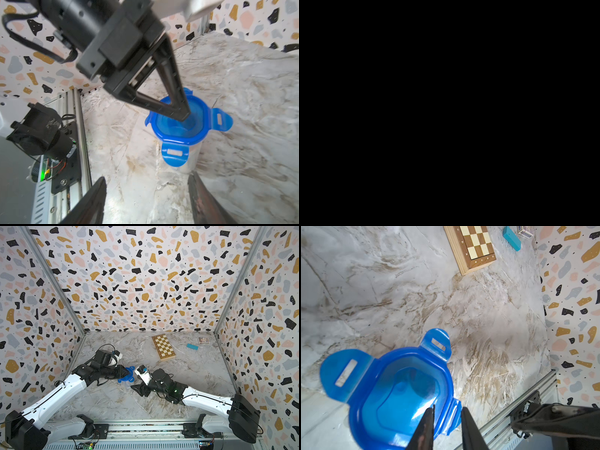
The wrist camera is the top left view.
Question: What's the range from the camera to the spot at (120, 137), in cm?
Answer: 35.9 cm

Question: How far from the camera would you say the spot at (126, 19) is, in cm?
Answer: 7.8 cm

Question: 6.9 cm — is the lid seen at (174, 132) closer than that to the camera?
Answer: no

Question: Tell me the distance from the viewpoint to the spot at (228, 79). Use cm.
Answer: 40.9 cm

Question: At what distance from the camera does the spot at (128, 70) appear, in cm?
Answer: 10.4 cm

